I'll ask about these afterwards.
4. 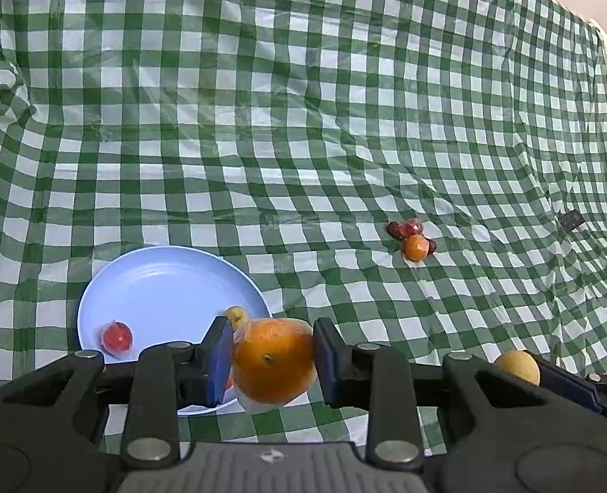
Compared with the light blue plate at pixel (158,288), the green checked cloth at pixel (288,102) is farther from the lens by 24 cm.
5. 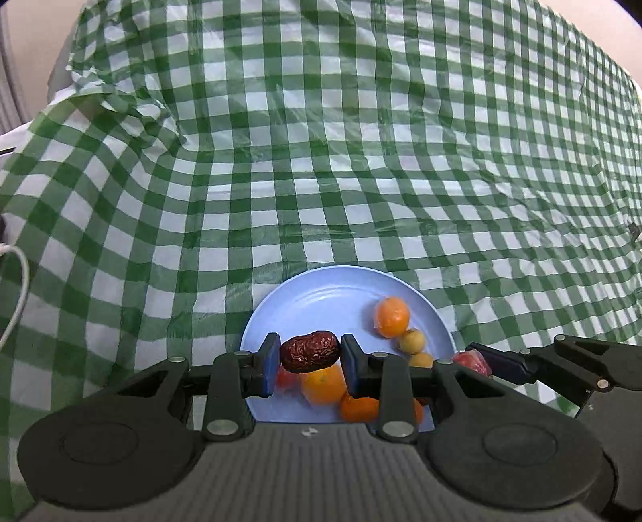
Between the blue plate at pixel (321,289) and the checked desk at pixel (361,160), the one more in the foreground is the blue plate.
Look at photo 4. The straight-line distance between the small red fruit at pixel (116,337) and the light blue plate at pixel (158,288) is 9 cm.
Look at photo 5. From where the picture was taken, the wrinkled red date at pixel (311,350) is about 14 cm away.
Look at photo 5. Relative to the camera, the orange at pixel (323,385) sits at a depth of 22 cm.
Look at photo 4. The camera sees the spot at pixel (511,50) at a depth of 83 cm.
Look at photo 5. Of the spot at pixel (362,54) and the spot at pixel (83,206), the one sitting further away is the spot at pixel (362,54).
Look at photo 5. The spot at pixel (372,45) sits 39 cm from the camera.
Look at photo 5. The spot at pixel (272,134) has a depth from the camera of 44 cm.
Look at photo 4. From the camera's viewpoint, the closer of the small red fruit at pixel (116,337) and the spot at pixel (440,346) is the small red fruit at pixel (116,337).
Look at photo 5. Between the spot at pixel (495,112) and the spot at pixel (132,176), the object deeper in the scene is the spot at pixel (495,112).
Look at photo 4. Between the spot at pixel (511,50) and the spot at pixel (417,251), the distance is 61 cm.
